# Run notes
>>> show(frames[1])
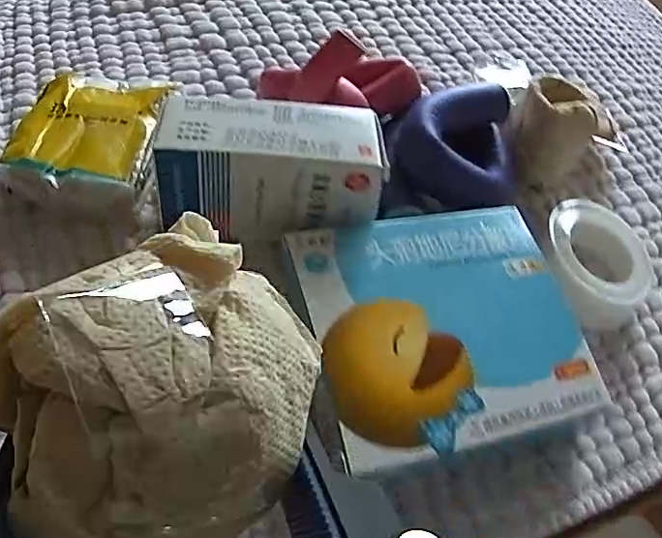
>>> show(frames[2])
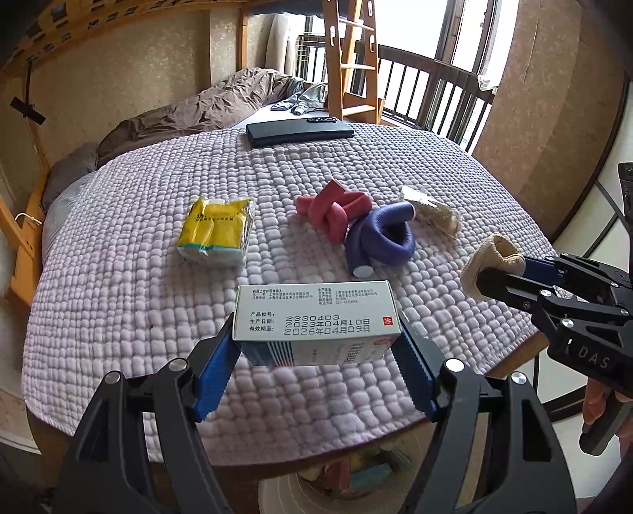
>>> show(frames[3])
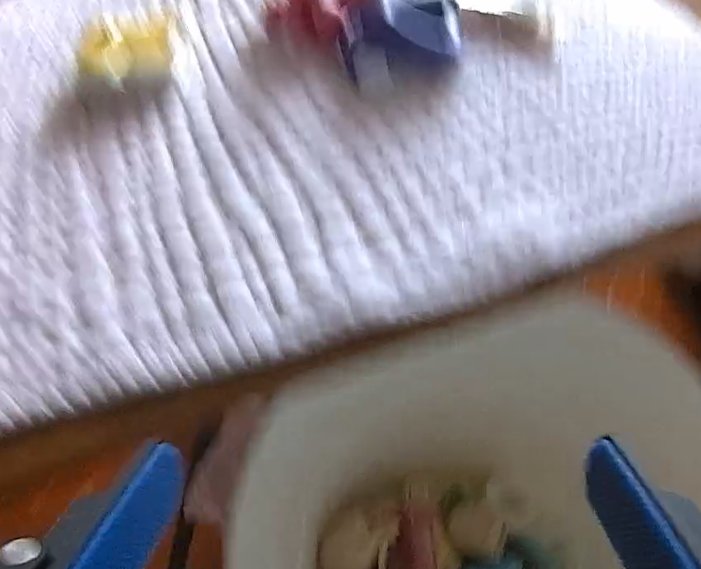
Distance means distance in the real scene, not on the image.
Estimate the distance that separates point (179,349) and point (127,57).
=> The actual distance between point (179,349) and point (127,57) is close to 14.1 cm.
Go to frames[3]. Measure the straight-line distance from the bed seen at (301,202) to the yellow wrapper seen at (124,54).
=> The distance of the bed seen at (301,202) from the yellow wrapper seen at (124,54) is about 11.6 cm.
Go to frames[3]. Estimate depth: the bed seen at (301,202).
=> Judging by eye, the bed seen at (301,202) is 15.1 cm from the camera.
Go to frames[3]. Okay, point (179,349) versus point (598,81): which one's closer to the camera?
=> Between point (179,349) and point (598,81), the one more in the foreground is point (179,349).
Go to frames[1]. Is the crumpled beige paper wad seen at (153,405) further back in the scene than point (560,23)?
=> No
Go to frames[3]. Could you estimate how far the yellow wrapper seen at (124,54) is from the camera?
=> The camera is separated from the yellow wrapper seen at (124,54) by 18.6 cm.
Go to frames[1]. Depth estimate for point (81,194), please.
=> From where the picture was taken, point (81,194) is about 18.8 cm away.
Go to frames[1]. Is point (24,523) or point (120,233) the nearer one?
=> Of the two, point (24,523) and point (120,233), the one nearest the camera is point (24,523).
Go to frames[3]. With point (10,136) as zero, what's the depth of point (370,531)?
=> Seen from the camera, point (370,531) lies further off than point (10,136) by about 10.8 cm.
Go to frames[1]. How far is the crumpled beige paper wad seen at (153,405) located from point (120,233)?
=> The actual distance between the crumpled beige paper wad seen at (153,405) and point (120,233) is close to 13.3 cm.
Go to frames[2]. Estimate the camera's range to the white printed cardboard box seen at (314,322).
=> The white printed cardboard box seen at (314,322) appears at a camera distance of 9.6 cm.
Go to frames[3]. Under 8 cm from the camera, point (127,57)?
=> No
